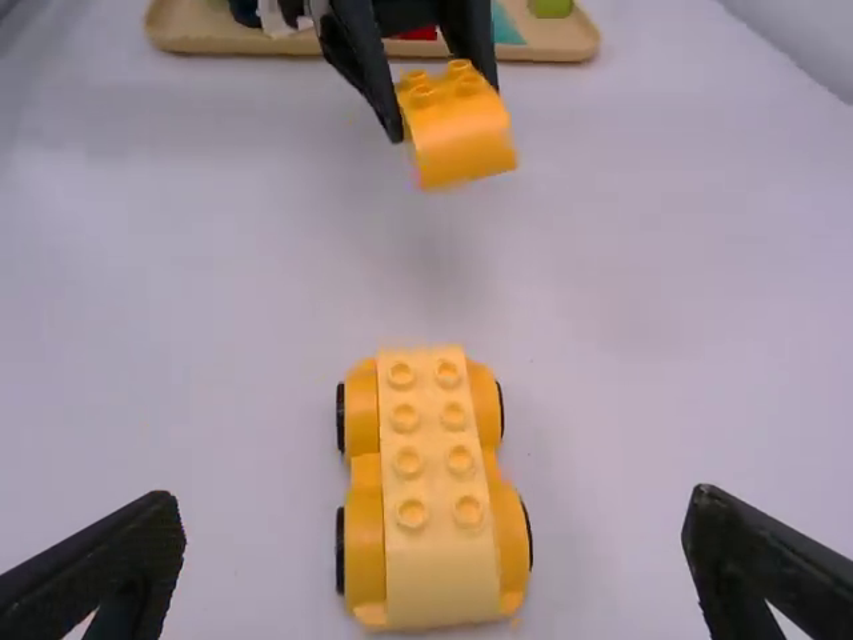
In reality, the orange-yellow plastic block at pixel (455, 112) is 32 millimetres wide.
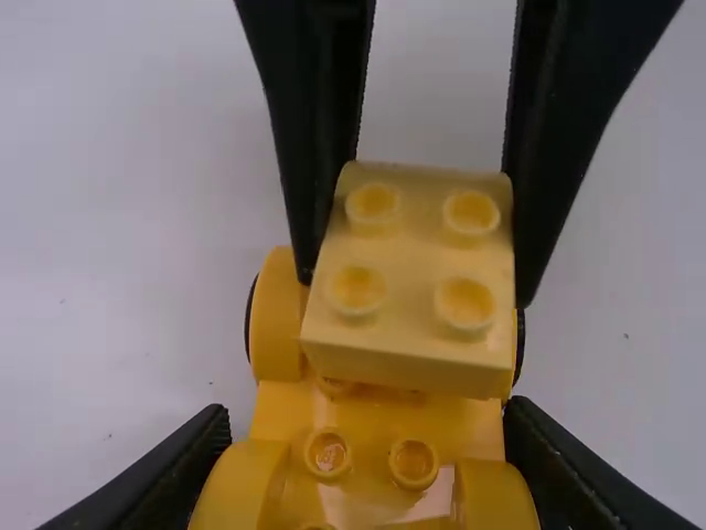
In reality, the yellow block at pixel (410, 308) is 32 millimetres wide.
